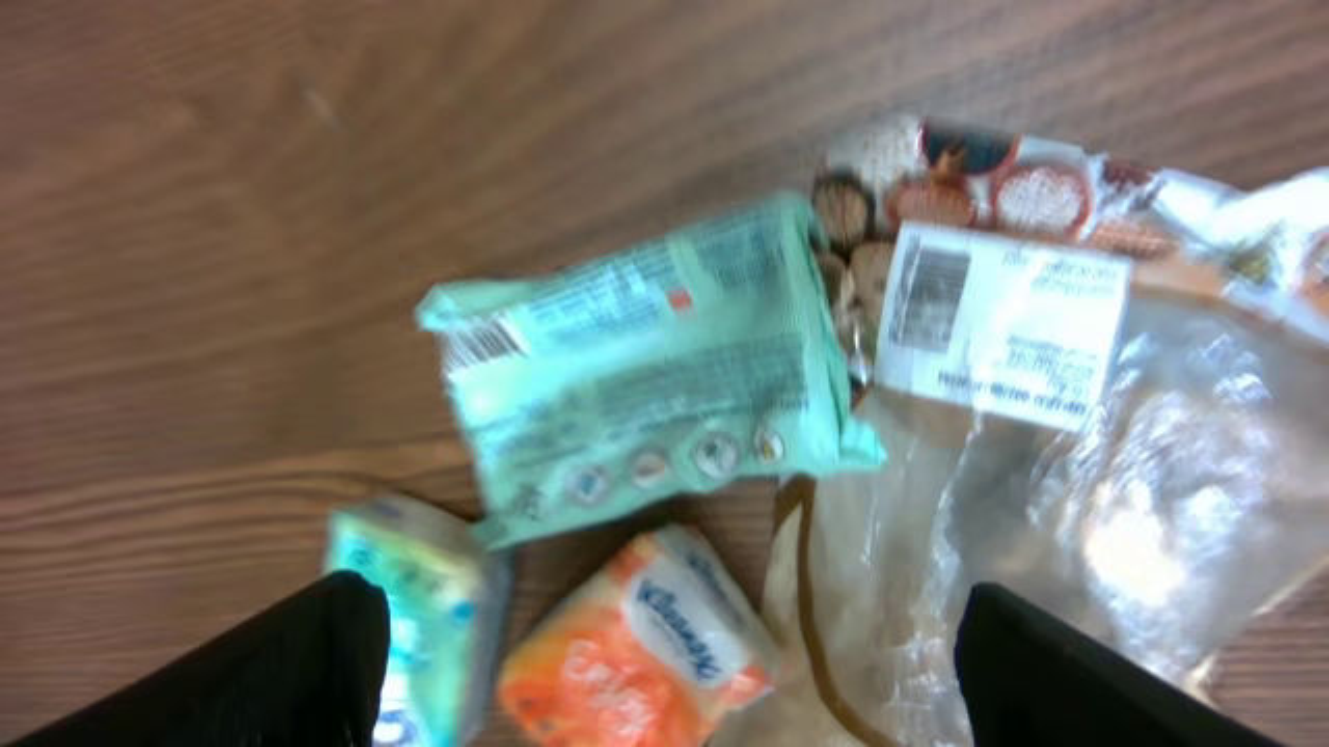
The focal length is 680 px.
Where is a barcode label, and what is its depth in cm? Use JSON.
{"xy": [925, 310], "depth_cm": 15.7}
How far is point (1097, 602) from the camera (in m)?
0.150
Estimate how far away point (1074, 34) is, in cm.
16.7
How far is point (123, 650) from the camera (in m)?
0.258
